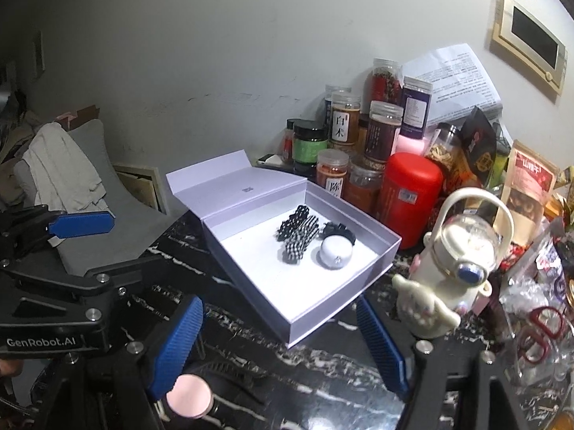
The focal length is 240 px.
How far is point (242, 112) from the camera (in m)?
0.61
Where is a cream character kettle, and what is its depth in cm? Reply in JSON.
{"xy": [462, 251], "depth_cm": 18.8}
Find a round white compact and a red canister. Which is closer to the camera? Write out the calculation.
Round white compact: at (336, 250), depth: about 35.1 cm
Red canister: at (414, 180), depth: about 31.9 cm
Comparison: 31.9 < 35.1
Answer: red canister
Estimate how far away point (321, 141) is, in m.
0.45
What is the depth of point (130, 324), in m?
0.28
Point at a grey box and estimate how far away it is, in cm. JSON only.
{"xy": [233, 196], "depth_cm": 43.3}
